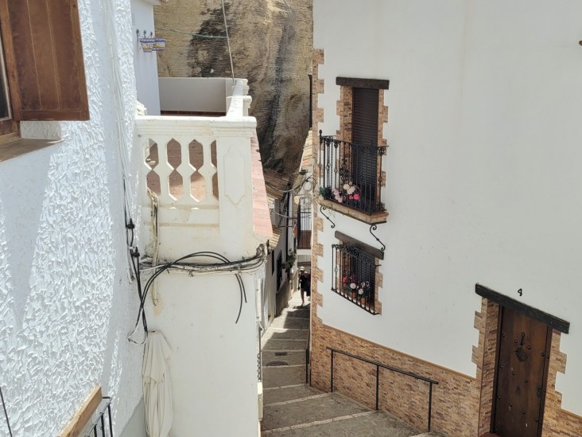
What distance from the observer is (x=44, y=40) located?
3403mm

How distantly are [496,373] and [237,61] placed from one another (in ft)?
34.4

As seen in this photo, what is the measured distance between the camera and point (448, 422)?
9334 millimetres

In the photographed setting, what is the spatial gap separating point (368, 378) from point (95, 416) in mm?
7267

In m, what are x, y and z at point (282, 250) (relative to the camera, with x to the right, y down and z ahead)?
(-0.32, 1.23, 23.35)

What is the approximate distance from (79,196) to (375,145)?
666cm

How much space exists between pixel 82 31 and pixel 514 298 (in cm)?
634

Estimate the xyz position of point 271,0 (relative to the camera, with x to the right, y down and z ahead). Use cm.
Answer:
(-53, -598, 1672)

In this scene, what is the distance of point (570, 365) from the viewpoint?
7.41 metres

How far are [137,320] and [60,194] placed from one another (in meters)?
1.85

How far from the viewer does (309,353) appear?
12.7 meters

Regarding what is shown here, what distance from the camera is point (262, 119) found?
59.5 feet

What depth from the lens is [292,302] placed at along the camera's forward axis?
77.6 feet

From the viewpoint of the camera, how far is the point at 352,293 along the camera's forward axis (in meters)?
11.1

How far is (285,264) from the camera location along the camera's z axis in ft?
76.5

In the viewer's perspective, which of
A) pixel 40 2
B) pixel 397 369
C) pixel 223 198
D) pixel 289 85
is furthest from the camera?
pixel 289 85

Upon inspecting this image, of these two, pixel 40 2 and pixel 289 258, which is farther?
pixel 289 258

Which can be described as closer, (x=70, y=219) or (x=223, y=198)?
(x=70, y=219)

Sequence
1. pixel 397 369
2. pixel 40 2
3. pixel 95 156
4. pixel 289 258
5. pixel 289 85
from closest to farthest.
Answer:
pixel 40 2 < pixel 95 156 < pixel 397 369 < pixel 289 85 < pixel 289 258

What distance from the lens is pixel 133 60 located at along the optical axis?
5019mm

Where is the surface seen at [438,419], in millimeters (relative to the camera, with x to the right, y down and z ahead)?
(2339, 3190, 9507)

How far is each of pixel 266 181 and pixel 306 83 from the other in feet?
12.2

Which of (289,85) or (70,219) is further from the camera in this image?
(289,85)
